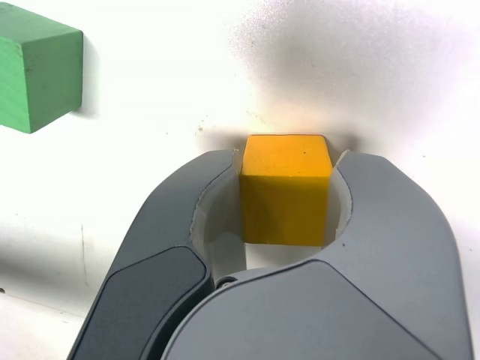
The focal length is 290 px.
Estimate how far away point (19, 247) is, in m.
0.244
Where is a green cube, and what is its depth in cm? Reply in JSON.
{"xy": [40, 49], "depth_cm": 11.9}
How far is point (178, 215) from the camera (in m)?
0.086
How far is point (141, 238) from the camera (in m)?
0.080
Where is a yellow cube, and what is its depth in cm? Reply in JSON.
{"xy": [286, 172], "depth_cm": 11.7}
